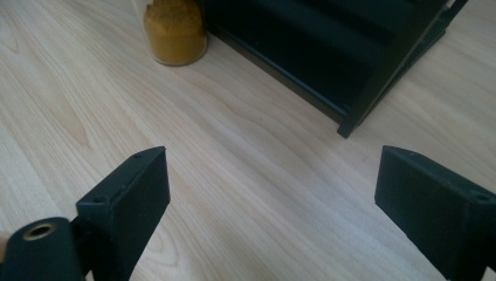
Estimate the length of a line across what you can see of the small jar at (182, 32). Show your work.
Real size ~ 5.5 cm
Endpoints: (145, 32), (206, 32)
Size in pixels = 206 - 145 = 61 px
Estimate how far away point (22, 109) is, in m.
0.22
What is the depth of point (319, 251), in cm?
17.0
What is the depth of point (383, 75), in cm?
15.6
